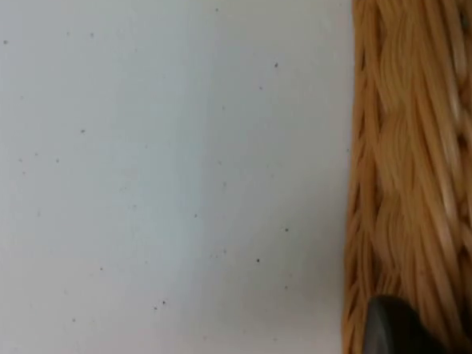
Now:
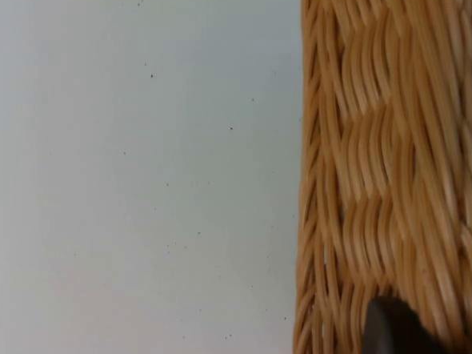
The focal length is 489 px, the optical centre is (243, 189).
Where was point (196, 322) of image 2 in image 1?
[98, 286]
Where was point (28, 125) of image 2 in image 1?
out of view
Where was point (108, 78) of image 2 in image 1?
out of view
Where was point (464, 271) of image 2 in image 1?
moved
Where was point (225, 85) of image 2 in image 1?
out of view
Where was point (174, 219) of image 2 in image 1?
[29, 105]
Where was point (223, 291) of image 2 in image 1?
[144, 225]
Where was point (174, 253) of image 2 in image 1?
[38, 169]
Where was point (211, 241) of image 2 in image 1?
[110, 140]
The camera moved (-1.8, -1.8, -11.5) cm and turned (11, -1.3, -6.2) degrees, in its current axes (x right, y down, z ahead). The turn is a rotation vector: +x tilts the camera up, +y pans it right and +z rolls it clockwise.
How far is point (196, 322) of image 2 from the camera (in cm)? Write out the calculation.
In image 1: (98, 286)
Lens distortion: small
With the camera's turn undone = (98, 286) rotated by (-11, 1.3, 6.2) degrees = (87, 371)
Parallax in x = 87 - 196 = -109 px
Pixels from centre = 87 - 243 = -156 px
Depth = (focal length × move right - pixels from centre × move ahead) / parallax = (489 × (-1.8) - (-156) × (-11.5)) / (-109) = (-880.2 - 1794) / (-109) = -2674.2 / (-109) = 24.5 cm
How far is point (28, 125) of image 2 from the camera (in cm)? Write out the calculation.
In image 1: out of view, so can't triangulate
Depth ≈ 23.2 cm
